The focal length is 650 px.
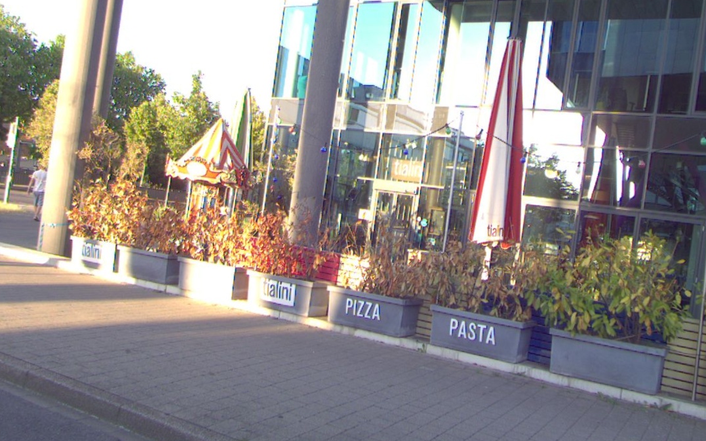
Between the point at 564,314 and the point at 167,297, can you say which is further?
the point at 167,297

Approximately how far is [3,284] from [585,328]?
6909mm

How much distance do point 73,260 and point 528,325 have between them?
357 inches

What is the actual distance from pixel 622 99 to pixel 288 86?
9638 millimetres

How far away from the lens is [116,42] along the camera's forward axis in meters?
13.9

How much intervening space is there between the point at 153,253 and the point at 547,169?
7066cm

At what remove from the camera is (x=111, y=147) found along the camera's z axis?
12.5 m

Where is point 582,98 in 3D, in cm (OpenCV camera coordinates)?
(525, -268, 1465)

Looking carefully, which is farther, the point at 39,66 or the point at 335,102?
the point at 39,66

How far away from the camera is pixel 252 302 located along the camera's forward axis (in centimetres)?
821

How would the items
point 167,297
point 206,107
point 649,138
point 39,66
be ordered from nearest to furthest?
point 167,297 → point 649,138 → point 206,107 → point 39,66

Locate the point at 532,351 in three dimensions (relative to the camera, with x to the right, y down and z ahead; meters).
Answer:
(1.91, 1.34, 6.82)

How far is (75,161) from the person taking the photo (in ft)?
38.2

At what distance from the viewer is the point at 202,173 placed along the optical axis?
11.4m

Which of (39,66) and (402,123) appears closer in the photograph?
(402,123)

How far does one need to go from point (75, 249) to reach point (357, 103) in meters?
8.53

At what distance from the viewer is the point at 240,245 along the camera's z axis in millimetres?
8528

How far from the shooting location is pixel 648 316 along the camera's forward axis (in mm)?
5894

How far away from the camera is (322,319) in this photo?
7.88 meters

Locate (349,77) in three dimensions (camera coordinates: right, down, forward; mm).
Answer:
(-111, -3843, 18062)

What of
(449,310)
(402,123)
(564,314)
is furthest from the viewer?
(402,123)

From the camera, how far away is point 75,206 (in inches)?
463

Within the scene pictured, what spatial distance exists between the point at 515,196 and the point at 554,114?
5.37m
